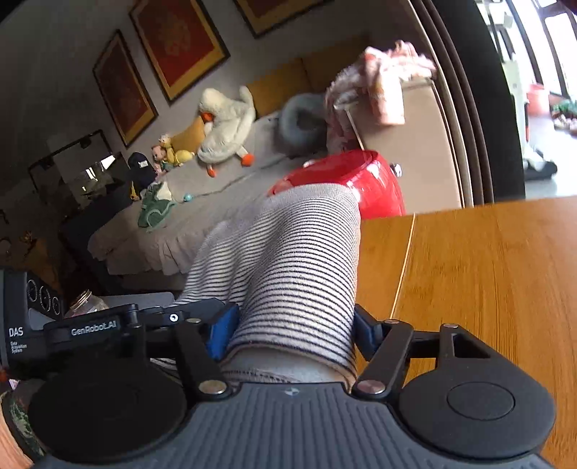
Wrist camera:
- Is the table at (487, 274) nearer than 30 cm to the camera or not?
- Yep.
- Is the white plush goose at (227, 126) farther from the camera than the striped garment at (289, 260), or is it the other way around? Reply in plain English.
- Given the white plush goose at (227, 126) and the striped garment at (289, 260), the farther one from the lens is the white plush goose.
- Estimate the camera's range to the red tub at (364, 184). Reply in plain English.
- Measured from the camera, the red tub at (364, 184) is 40.9 cm away.
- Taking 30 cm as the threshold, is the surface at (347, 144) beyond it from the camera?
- Yep.
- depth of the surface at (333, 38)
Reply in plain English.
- The surface at (333, 38) has a depth from the camera of 113.0 cm.
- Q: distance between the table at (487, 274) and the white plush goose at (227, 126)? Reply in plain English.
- A straight line from the table at (487, 274) to the white plush goose at (227, 126) would be 160.0 cm long.
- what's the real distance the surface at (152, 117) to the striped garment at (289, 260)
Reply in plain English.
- The actual distance between the surface at (152, 117) and the striped garment at (289, 260) is close to 245.7 cm.
